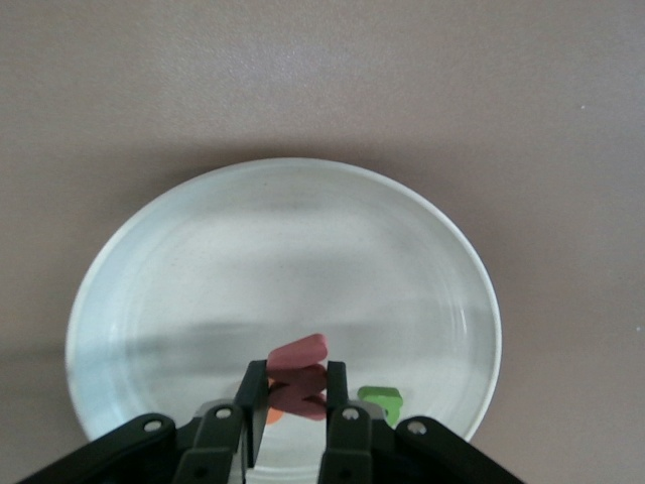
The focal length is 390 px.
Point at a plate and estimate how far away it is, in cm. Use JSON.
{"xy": [263, 254], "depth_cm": 18.5}
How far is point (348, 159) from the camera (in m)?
0.18
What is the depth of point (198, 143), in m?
0.17
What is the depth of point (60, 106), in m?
0.16
